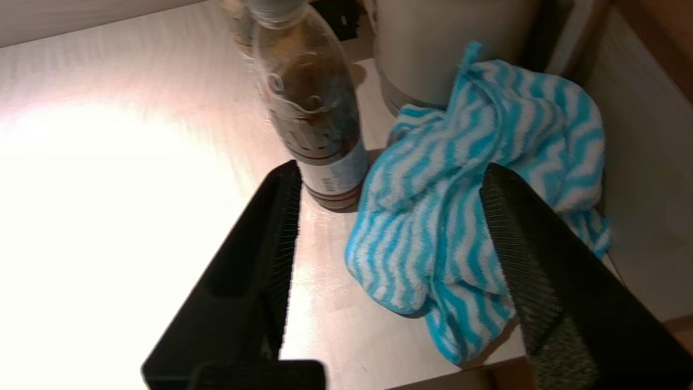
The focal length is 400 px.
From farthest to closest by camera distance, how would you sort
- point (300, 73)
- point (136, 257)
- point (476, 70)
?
1. point (136, 257)
2. point (476, 70)
3. point (300, 73)

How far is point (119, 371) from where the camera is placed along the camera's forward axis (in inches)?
13.97

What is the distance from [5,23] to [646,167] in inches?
29.31

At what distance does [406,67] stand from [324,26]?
13.7 centimetres

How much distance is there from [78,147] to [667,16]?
57.5 cm

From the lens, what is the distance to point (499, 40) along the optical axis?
0.979 ft

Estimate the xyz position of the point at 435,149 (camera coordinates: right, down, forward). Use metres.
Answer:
(0.062, -0.032, 0.273)

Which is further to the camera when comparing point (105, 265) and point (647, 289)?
point (105, 265)

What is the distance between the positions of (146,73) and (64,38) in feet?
0.534

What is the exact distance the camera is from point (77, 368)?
362 mm

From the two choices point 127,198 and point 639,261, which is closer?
point 639,261

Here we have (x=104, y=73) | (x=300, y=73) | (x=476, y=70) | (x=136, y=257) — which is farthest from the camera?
(x=104, y=73)

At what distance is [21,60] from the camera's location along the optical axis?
1.842ft

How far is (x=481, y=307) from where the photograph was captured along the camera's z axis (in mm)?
279

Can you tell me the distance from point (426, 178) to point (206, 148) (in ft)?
0.913

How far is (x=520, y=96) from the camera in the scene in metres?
0.262

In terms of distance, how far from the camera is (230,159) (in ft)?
1.441

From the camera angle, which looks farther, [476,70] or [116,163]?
[116,163]

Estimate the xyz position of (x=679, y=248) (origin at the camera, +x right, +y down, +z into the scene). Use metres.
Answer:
(0.222, 0.035, 0.252)

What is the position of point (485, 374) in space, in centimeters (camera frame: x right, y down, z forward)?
(11.2, 14.5, 31.3)

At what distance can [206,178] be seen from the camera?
0.433 metres

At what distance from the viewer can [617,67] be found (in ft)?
0.856

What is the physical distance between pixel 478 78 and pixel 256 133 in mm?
258
